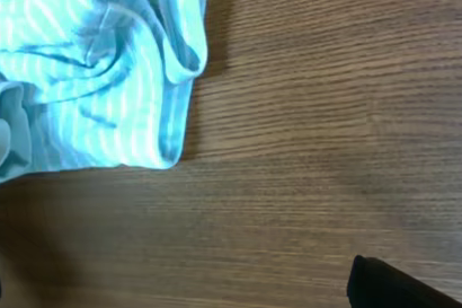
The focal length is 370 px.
The cloth at column 49, row 71 — how much sideways and how much up or down to line up in mm?
Answer:
Left by 73 mm, up by 22 mm.
Suppose you drive the end effector forward by 200 mm. Would you still come up short of the cloth at column 49, row 71? (Y/N)
Answer:
N.
